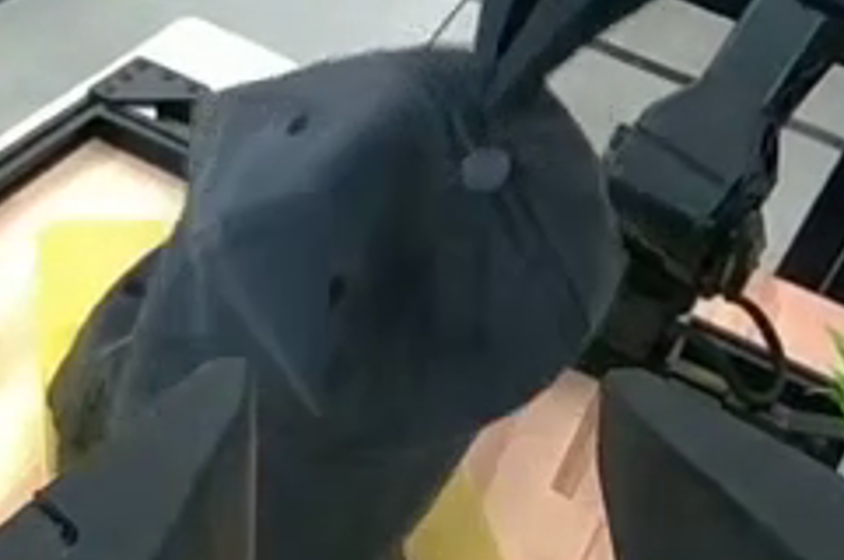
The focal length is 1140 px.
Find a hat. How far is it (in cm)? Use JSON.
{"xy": [386, 260], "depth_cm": 37.7}
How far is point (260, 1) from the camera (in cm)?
283.9
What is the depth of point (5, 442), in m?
0.548
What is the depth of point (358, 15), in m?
2.864
